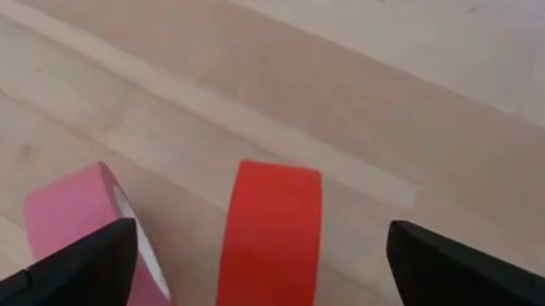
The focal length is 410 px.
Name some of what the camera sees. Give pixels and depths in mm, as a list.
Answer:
- bench (396, 93): 185 mm
- red tape roll (267, 258): 101 mm
- pink tape roll (70, 210): 108 mm

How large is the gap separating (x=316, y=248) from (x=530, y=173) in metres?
0.116

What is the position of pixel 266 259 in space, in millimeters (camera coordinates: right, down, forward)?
(-2, 26, 101)

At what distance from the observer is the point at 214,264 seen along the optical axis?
0.158 m

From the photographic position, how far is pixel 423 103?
0.183m

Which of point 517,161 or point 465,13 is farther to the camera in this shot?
point 465,13

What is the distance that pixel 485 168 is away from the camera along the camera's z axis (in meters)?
0.174

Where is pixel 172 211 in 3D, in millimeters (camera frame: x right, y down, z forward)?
(-41, 24, 164)

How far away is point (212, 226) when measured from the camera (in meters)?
0.163

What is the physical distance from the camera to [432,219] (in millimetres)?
166

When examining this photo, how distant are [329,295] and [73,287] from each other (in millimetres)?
109

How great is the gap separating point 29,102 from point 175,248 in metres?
0.098

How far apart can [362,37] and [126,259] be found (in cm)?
14.7

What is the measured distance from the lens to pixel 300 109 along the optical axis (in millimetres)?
181

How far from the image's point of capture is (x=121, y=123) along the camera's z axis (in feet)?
0.581

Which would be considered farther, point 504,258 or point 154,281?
point 504,258

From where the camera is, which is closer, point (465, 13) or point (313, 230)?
point (313, 230)

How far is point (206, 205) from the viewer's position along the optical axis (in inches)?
6.52
